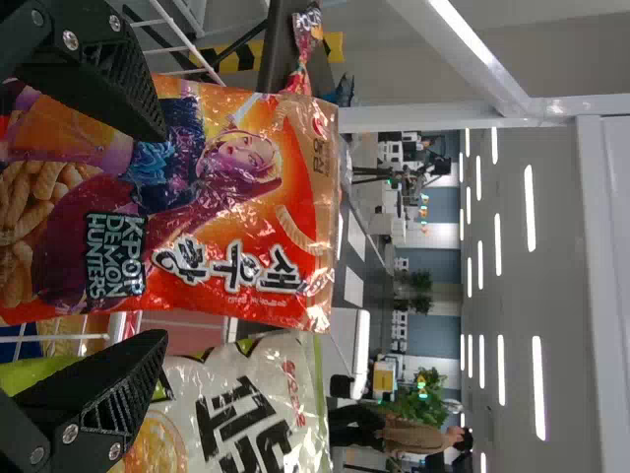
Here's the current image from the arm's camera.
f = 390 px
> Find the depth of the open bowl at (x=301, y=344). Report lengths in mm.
No open bowl in view
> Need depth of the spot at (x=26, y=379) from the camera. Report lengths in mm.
212 millimeters
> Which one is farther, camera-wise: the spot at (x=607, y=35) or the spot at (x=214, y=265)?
The spot at (x=607, y=35)
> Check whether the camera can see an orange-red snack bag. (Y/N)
Y
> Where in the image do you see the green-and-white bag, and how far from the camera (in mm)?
(x=257, y=393), 253 millimeters
